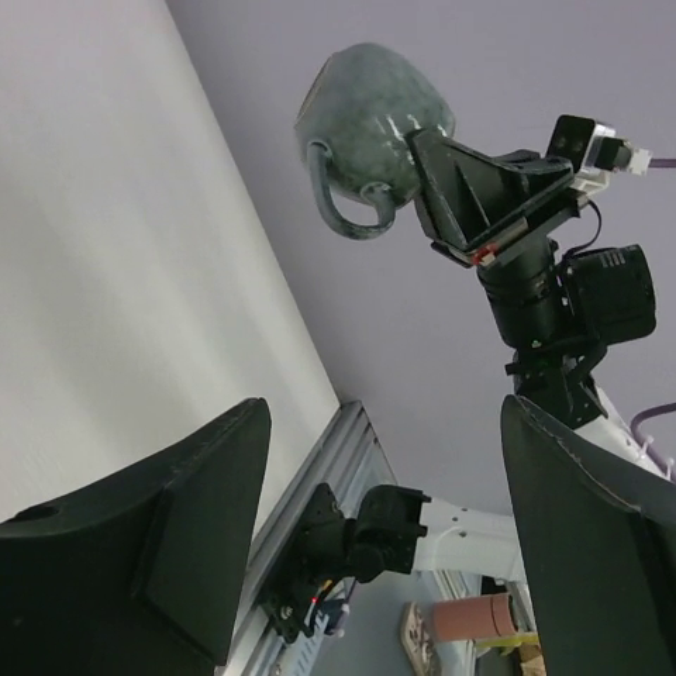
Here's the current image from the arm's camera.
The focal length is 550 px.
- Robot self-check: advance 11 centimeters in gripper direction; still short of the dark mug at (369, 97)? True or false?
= True
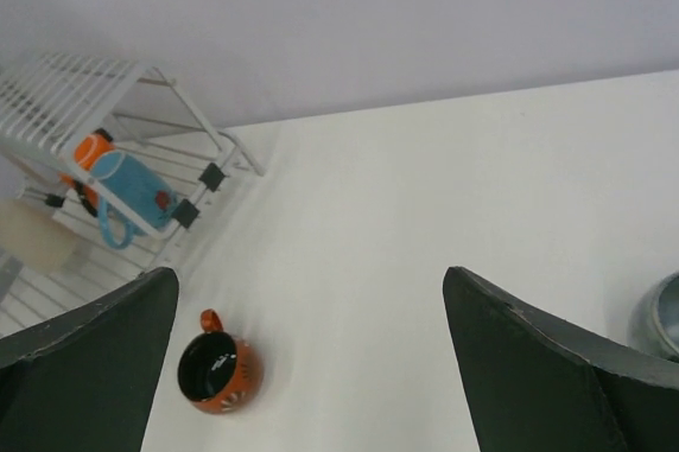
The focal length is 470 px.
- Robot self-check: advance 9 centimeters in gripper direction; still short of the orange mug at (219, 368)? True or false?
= True
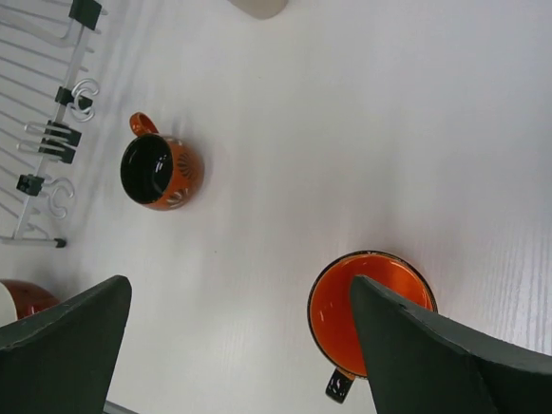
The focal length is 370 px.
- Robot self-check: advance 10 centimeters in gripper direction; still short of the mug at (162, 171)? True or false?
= True
